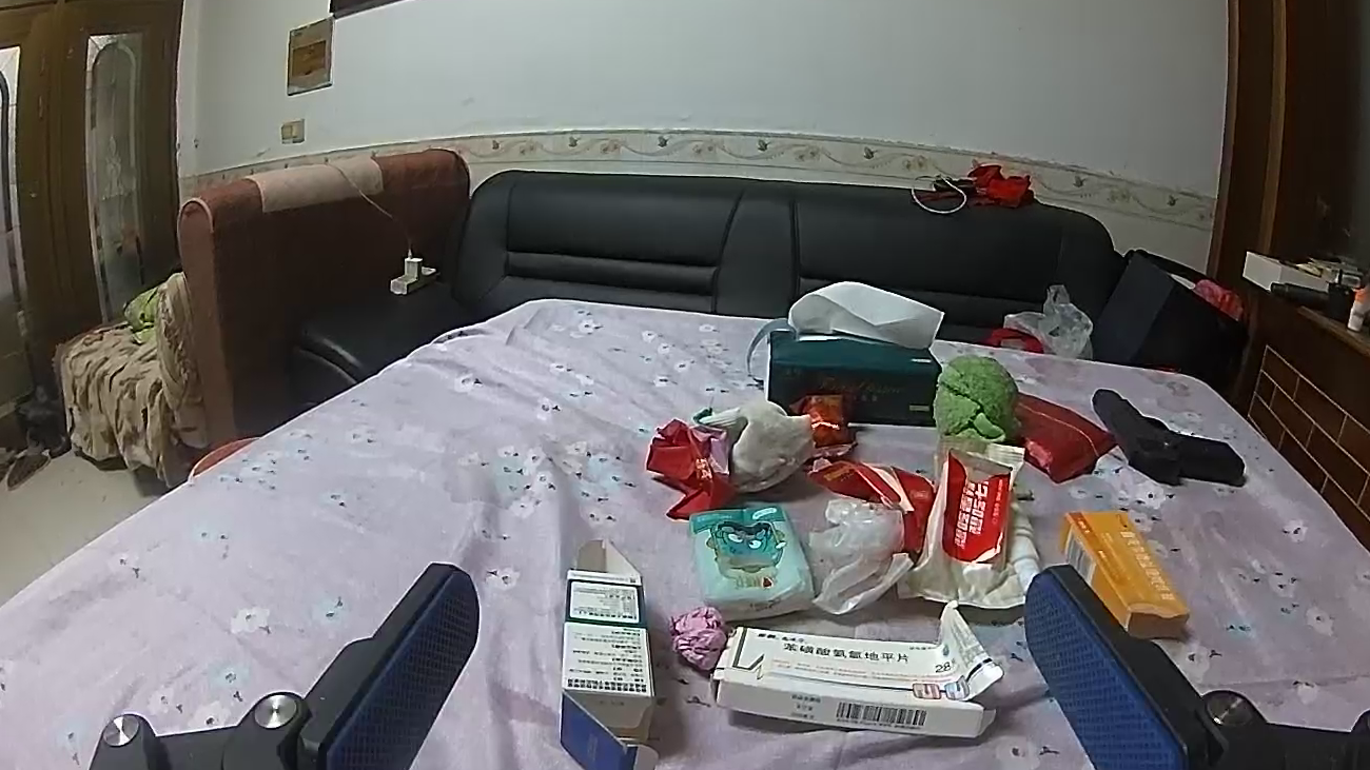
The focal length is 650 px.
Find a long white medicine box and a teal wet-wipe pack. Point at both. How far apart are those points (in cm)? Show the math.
Long white medicine box: pixel (853, 683), depth ≈ 24.6 cm
Teal wet-wipe pack: pixel (752, 561), depth ≈ 32.4 cm
Difference across the image ≈ 5.3 cm
Depth difference = 32.4 − 24.6 = 7.8 cm
Distance = √(difference across the image² + depth difference²) = √(5.3² + 7.8²) = 9.4 cm
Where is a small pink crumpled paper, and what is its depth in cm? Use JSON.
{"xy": [700, 632], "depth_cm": 27.1}
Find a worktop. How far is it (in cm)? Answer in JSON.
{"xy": [231, 525], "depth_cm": 31.0}
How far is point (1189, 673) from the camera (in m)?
0.26
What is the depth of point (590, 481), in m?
0.42
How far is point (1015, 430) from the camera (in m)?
0.48
